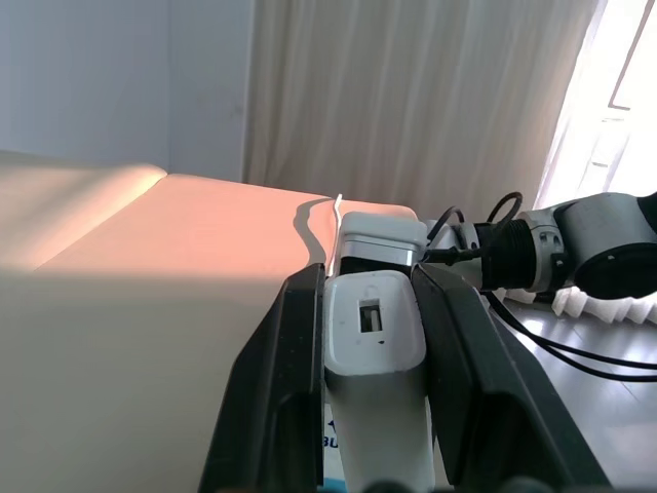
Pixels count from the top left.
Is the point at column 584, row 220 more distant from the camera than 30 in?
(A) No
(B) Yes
A
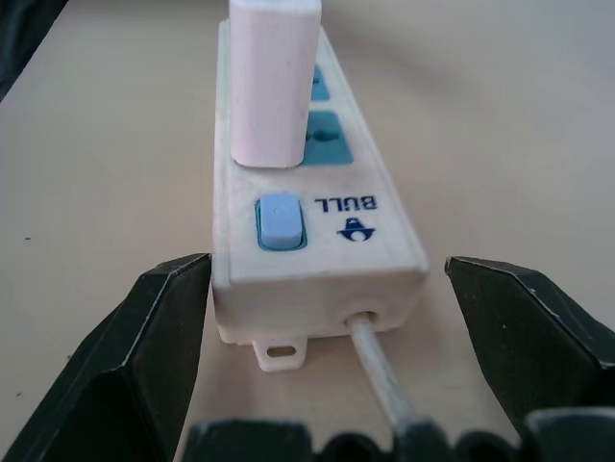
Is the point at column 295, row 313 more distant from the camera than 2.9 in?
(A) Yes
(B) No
A
